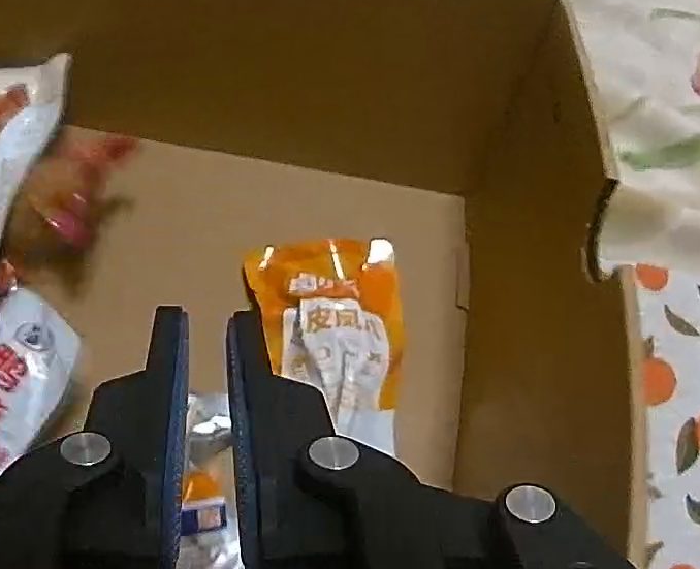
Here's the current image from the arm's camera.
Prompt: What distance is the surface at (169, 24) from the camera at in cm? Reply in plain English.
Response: 26 cm, roughly.

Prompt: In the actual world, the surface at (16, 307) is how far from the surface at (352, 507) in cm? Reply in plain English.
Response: Just about 21 cm.

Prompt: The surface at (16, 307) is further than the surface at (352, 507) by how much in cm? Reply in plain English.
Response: That's about 16 cm.

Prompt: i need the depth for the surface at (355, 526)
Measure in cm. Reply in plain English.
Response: Depth: 7 cm.

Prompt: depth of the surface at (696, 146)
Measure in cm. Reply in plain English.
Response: About 42 cm.

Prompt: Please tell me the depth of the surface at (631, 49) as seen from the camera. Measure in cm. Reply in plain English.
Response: Roughly 48 cm from the viewpoint.

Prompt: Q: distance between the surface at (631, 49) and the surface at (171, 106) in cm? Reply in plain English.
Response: 40 cm

